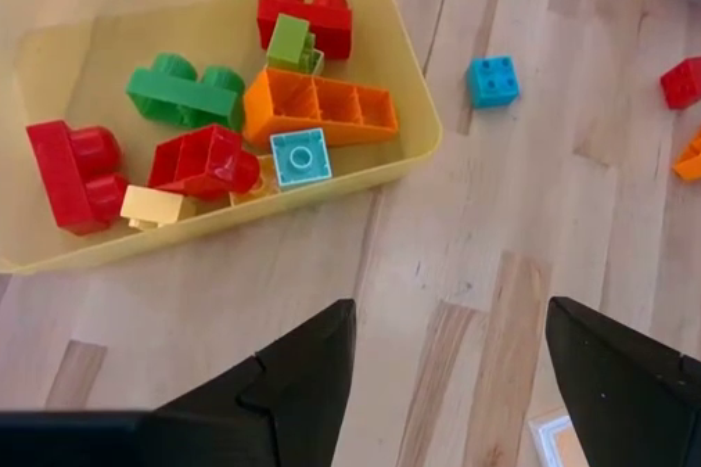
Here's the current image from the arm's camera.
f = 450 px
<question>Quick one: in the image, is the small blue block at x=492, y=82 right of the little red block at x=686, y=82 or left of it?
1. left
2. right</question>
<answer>1.</answer>
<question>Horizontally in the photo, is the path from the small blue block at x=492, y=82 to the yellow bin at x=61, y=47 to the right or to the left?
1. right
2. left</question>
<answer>2.</answer>
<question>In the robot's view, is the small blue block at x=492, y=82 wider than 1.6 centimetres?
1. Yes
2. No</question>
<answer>1.</answer>
